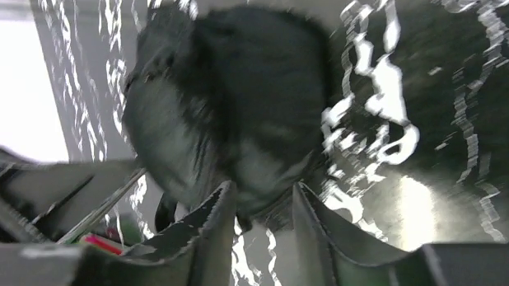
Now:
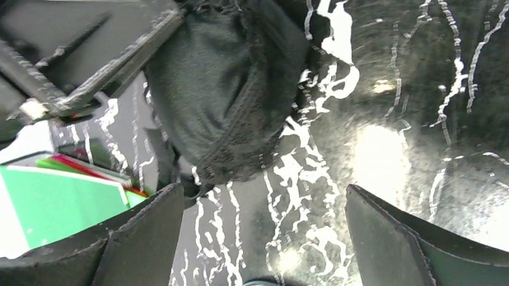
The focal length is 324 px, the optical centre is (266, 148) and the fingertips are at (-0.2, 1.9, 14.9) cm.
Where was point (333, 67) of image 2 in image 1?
[384, 129]
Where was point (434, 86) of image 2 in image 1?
out of view
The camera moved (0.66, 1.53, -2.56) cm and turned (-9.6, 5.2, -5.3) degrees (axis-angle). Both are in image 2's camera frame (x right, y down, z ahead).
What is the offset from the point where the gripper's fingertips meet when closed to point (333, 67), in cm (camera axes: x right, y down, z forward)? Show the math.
Same point in image 1: (384, 129)
Lens distortion: small
Without the rotation = (384, 129) rotated by (9.6, -5.2, 5.3) degrees = (357, 85)
Shift in x = 357 - 333 = 24 px
Pixels from centre = 357 - 266 = 91 px
Depth = (focal length * move right - pixels from centre * move ahead) / shift = (324 * 0.66 - 91 * (-2.56)) / 24 = (213.84 - (-232.96)) / 24 = 446.8 / 24 = 18.6 cm
Right of the camera = (x - centre x) * depth / focal length = (333 - 266) * 18.6 / 324 = 3.8 cm
Down from the camera = (y - centre y) * depth / focal length = (67 - 148) * 18.6 / 324 = -4.7 cm
Offset = (right, down, depth) - fingertips = (3.8, -4.7, 18.6) - (-0.2, 1.9, 14.9) = (4.0, -6.6, 3.7) cm
Between the fingers? no
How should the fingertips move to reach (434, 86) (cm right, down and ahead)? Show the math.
Same point in image 1: out of view, so can't triangulate
Depth ≈ 15.8 cm
Right of the camera = (x - centre x) * depth / focal length = (434 - 266) * 15.8 / 324 = 8.2 cm
Down from the camera = (y - centre y) * depth / focal length = (86 - 148) * 15.8 / 324 = -3.0 cm
Offset = (right, down, depth) - fingertips = (8.2, -3.0, 15.8) - (-0.2, 1.9, 14.9) = (8.4, -4.9, 0.9) cm
Between the fingers? no
